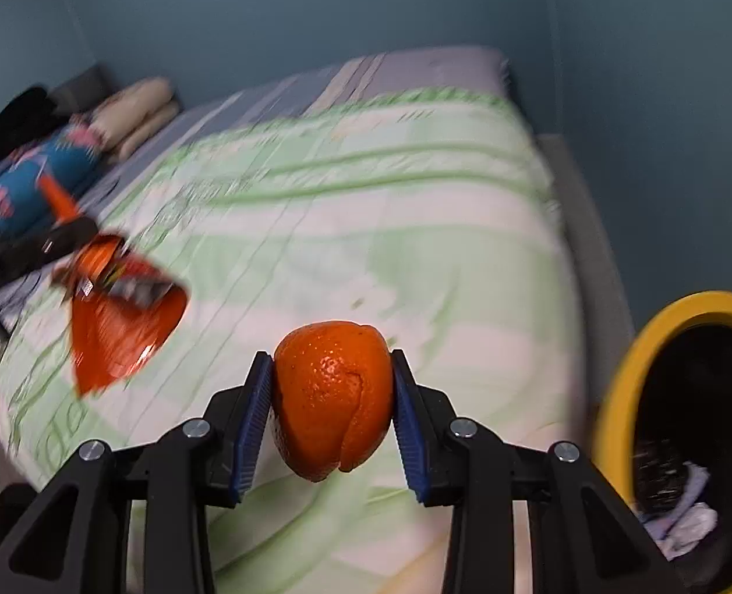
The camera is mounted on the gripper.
How far away from the viewer does the yellow-rimmed trash bin @ (621, 386) sit in mm? Tell me briefly.
=> Around 199 millimetres.
How much extra depth does the orange peel @ (331, 396) have over point (232, 473) in mm? Answer in a sentence.
=> My estimate is 30 millimetres.
Could you estimate how far point (349, 344) is from the camera in mm? Answer in a sentence.
=> It's 109 millimetres away.
Camera-wise, point (116, 157) or point (508, 481), which is closer? Tell me briefly.
=> Going with point (508, 481).
Give me the depth of point (615, 214). In mm, please. Answer in a sentence.
=> It's about 861 millimetres away.
